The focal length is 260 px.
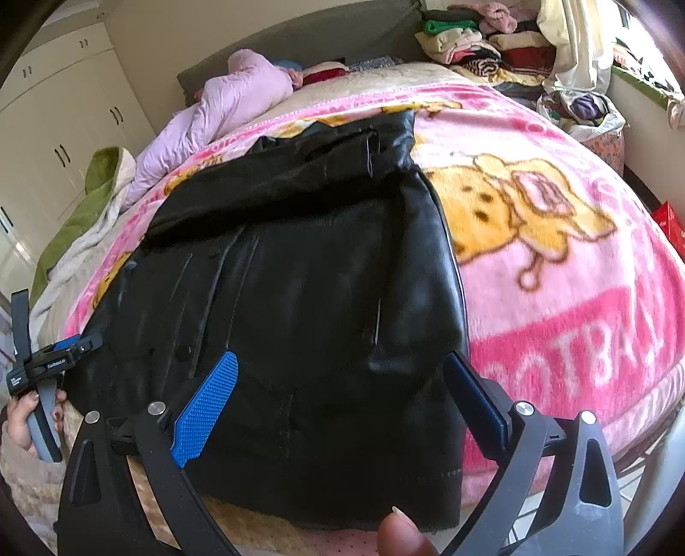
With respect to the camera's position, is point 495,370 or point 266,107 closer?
point 495,370

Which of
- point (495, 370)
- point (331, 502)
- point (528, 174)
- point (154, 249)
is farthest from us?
point (154, 249)

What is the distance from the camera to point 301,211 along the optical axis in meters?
0.270

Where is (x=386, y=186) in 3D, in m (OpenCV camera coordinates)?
(0.046, -0.093, 0.246)

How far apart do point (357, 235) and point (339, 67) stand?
182.7 cm

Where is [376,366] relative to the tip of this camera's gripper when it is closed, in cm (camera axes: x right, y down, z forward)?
(1.9, 1.2, 1.4)

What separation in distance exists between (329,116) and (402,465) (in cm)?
61.8

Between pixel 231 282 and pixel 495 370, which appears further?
pixel 231 282

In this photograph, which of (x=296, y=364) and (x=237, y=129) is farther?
(x=237, y=129)

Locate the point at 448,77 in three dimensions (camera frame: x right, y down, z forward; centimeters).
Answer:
(42.8, -81.1, 74.5)

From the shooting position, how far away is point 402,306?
6.18 inches

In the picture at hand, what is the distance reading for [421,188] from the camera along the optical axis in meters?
0.212

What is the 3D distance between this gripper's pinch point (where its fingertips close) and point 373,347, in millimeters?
29

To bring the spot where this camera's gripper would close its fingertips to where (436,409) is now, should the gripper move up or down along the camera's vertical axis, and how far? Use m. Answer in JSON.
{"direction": "down", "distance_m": 0.030}

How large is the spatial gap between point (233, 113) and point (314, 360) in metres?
1.135

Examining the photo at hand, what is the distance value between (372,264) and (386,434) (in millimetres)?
119

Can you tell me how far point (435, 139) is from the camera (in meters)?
0.335

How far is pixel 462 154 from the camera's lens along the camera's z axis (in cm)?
28.5

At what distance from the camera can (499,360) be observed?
0.135m

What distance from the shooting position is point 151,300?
24.6 centimetres

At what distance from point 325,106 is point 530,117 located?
22.32 inches

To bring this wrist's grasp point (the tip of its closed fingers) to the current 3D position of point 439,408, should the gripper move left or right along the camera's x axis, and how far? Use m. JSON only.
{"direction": "right", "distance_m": 0.050}

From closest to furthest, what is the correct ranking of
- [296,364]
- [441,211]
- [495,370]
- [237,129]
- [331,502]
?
1. [331,502]
2. [495,370]
3. [296,364]
4. [441,211]
5. [237,129]

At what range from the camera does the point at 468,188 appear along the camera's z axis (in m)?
0.233

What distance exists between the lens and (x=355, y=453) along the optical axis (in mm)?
121

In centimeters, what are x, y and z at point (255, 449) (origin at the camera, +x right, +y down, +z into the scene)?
(-5.4, 10.8, 13.7)

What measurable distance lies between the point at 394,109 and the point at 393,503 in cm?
59.8
